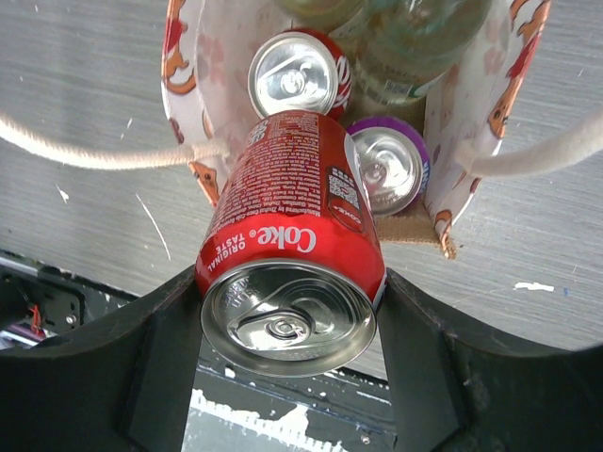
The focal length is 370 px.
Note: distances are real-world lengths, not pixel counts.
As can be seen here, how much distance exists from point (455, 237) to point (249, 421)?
329 millimetres

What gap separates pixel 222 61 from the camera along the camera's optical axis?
0.802 ft

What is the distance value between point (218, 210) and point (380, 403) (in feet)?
0.30

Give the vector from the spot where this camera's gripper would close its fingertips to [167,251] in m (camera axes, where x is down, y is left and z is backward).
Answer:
(0.006, 0.142, -0.263)

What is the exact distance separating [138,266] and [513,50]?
1.327 ft

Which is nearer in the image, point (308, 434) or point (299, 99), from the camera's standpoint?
point (299, 99)

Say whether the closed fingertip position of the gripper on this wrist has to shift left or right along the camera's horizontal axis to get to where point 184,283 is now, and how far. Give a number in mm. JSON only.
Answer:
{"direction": "left", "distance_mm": 33}

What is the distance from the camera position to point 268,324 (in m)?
0.11

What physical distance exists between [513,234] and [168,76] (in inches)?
11.87

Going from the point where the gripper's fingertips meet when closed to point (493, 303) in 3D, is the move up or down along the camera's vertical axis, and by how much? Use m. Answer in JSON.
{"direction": "down", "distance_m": 0.051}

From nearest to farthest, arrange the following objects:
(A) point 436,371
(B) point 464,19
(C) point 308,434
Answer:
(A) point 436,371
(B) point 464,19
(C) point 308,434

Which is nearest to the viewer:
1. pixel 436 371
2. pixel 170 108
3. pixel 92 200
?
pixel 436 371

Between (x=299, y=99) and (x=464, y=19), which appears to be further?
(x=299, y=99)

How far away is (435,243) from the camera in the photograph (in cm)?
18.9

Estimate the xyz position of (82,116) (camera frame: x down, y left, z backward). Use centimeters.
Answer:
(-11.9, 22.4, -38.4)

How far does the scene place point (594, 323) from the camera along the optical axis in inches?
13.01

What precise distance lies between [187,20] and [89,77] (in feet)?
0.73

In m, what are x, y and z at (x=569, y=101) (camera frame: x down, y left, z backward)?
(-0.100, -0.211, -0.283)

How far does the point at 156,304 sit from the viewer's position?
0.09 metres

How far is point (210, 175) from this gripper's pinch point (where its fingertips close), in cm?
10.1

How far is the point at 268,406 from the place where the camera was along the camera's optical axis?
443 millimetres

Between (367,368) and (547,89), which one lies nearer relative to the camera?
(367,368)

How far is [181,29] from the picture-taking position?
20.3cm

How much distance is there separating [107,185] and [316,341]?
36.5 centimetres

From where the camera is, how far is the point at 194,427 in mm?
65

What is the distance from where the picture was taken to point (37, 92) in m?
0.39

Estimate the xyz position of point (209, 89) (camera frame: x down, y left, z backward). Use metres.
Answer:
(-0.090, 0.055, -0.235)
